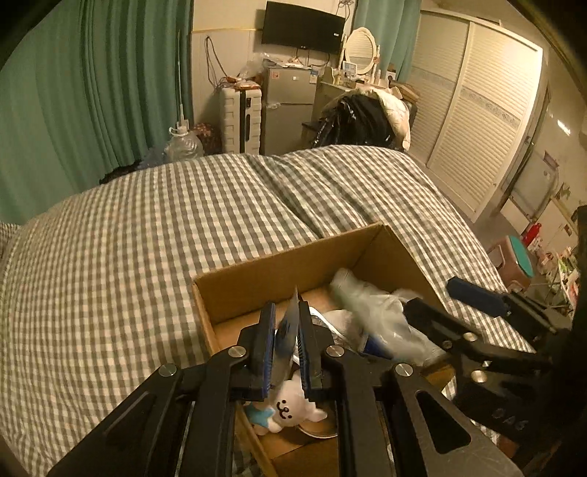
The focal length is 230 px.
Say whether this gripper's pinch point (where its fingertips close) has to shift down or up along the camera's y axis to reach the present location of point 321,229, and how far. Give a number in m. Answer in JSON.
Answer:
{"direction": "up", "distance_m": 0.068}

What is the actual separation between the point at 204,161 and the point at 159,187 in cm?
11.9

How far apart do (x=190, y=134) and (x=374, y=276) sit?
56.96 inches

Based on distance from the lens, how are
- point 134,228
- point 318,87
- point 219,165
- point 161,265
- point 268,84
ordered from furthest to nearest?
point 318,87 > point 268,84 > point 219,165 > point 134,228 > point 161,265

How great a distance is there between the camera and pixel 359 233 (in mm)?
236

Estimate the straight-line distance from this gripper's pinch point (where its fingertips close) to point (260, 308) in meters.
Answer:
0.142

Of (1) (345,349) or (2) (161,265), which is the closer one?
(1) (345,349)

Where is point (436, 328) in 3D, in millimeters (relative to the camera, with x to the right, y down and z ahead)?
(85, 43, 100)

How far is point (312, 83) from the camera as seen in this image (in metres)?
1.386

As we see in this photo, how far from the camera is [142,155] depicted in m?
1.613

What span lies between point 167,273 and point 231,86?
62.63 inches

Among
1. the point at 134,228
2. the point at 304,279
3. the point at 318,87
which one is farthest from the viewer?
the point at 318,87

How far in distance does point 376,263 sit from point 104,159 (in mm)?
2227

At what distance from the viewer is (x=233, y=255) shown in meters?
0.312

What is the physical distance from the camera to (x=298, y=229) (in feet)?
1.150

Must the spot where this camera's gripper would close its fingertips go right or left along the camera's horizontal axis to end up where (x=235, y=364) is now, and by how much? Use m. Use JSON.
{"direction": "left", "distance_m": 0.017}

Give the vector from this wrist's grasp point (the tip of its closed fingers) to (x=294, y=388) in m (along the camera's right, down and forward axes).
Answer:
(0.009, 0.080, 0.034)

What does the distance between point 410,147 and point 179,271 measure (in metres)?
2.727

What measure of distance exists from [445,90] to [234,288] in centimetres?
264.7

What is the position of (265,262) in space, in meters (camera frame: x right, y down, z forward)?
(-0.017, 0.010, 0.193)

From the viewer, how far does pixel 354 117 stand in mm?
971

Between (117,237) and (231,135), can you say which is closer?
(117,237)

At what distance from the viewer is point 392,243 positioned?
0.243 meters

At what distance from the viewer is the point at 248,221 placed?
34.9 centimetres

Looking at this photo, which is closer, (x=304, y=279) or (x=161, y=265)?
(x=304, y=279)

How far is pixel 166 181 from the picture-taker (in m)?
0.388

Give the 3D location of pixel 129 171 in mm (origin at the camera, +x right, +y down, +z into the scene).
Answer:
(-1345, -688, 1532)
